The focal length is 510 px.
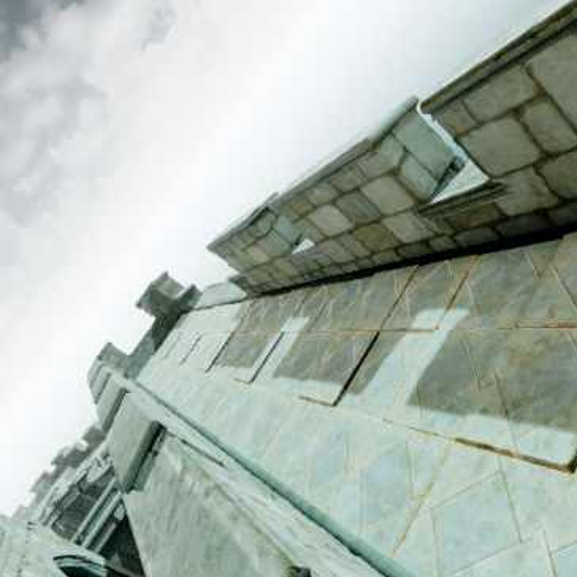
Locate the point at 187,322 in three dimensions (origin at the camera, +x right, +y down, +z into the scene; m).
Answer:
(-2.93, 1.07, 14.96)

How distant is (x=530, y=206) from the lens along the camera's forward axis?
12.6 feet

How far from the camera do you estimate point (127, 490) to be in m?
4.09

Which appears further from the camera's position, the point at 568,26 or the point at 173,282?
the point at 173,282

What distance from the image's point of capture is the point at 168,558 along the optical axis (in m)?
2.35

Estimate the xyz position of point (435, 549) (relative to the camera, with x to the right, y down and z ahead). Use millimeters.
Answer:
(863, 1534, 2776)

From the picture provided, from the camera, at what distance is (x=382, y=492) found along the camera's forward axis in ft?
11.3

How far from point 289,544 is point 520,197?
10.2ft

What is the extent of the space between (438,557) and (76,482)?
4288cm

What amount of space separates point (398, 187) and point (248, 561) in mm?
3651

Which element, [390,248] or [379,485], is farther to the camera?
[390,248]

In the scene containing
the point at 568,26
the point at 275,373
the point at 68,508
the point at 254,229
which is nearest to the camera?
the point at 568,26

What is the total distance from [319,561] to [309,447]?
290cm

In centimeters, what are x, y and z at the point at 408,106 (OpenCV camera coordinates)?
(103, -151, 454)

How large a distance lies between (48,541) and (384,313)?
13585mm

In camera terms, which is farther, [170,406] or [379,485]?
[170,406]

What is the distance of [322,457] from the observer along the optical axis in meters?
4.37

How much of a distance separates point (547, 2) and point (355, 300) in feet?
11.7

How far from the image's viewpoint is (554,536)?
2266 millimetres

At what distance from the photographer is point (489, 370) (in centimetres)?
344

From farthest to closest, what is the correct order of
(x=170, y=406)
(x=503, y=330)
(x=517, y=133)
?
1. (x=170, y=406)
2. (x=503, y=330)
3. (x=517, y=133)

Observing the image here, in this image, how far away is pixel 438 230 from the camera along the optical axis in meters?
4.81

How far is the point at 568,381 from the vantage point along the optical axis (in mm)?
2822
